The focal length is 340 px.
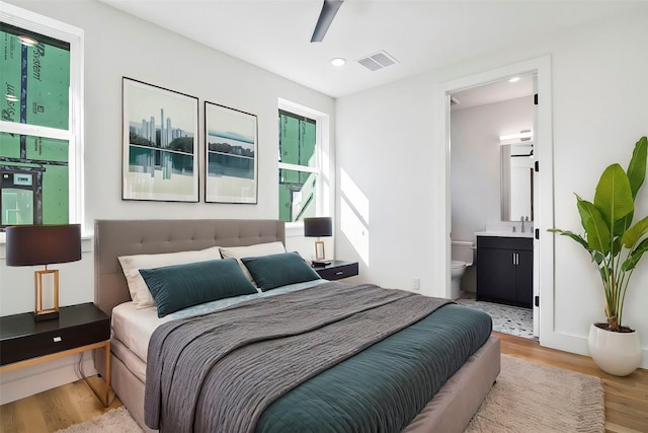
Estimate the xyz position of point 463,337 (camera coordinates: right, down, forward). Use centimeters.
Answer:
(78, 67, 188)

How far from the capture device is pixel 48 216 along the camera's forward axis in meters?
2.43

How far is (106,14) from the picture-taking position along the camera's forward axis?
2635 millimetres

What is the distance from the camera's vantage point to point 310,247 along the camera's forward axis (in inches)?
175

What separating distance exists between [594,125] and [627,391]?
2064 millimetres

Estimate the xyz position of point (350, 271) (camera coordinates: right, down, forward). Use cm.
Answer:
(32, 66, 405)

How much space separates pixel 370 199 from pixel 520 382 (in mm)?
2556

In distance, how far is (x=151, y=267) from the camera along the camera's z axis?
249 cm

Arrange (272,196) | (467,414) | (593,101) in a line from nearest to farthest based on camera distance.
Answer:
(467,414)
(593,101)
(272,196)

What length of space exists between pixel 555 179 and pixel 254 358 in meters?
3.05

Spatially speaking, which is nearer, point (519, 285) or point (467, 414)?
point (467, 414)

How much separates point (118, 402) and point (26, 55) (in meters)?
2.46

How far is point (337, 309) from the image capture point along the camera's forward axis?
7.01 ft

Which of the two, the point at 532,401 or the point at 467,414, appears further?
the point at 532,401

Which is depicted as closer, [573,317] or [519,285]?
[573,317]

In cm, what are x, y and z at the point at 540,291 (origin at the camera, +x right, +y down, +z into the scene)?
(201, 70, 314)

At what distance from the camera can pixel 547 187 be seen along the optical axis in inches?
122

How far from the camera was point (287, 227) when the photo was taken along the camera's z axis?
413 cm

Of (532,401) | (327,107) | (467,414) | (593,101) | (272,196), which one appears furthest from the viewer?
(327,107)

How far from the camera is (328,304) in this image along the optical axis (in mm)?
2248

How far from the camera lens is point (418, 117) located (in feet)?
12.9

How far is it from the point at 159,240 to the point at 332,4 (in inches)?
87.3

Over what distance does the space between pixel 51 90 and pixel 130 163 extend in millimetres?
699
